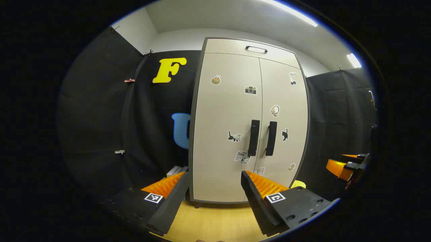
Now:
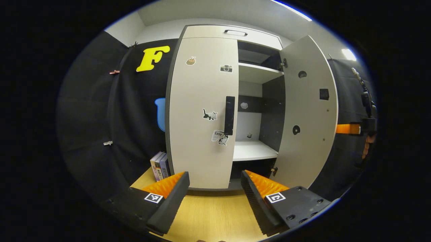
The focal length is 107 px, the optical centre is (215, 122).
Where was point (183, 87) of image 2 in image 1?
[209, 107]
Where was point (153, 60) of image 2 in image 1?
[170, 72]
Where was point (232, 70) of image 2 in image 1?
[256, 92]
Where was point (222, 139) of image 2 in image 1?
[244, 159]
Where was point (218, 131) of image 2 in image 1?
[241, 152]
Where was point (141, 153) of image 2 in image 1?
[154, 165]
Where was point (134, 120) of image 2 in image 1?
[149, 131]
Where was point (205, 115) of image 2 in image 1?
[230, 137]
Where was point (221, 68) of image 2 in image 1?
[246, 90]
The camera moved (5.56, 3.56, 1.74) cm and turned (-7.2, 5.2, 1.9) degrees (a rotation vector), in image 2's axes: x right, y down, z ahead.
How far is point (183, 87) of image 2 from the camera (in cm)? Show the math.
In image 1: (209, 107)
Lens distortion: too large to triangulate
Depth by eye ≈ 36.7 cm
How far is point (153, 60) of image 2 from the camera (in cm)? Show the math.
In image 1: (170, 72)
Lens distortion: too large to triangulate
Depth by eye ≈ 68.7 cm
